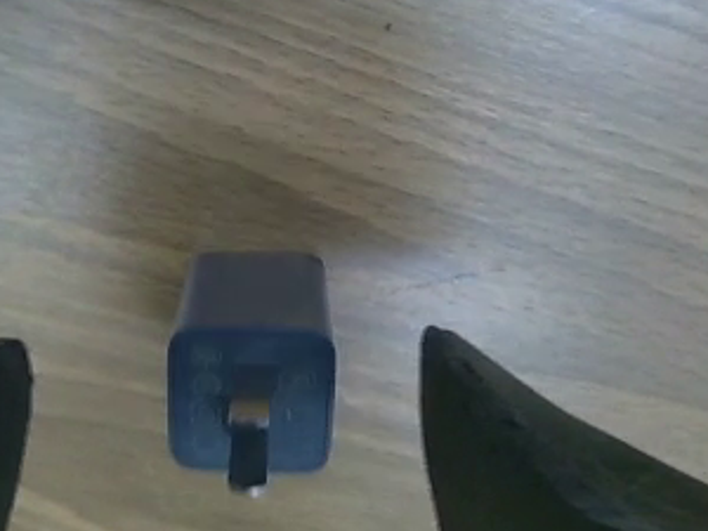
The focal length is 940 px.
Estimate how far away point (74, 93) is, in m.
0.171
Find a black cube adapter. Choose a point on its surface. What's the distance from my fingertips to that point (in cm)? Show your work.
Where the fingertips would meet: pixel (222, 356), depth: about 14.9 cm
Black cube adapter: pixel (253, 345), depth: about 15.1 cm
Forward = object depth - fingertip depth = 15.1 - 14.9 = 0.2 cm
Right of the fingertips: about 0.5 cm
Down from the fingertips: about -0.2 cm
Straight-line distance = sqrt(forward^2 + right^2 + down^2) = sqrt(0.2^2 + 0.5^2 + (-0.2)^2) = 0.6 cm
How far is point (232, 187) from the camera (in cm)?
17.7
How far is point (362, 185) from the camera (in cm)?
17.7
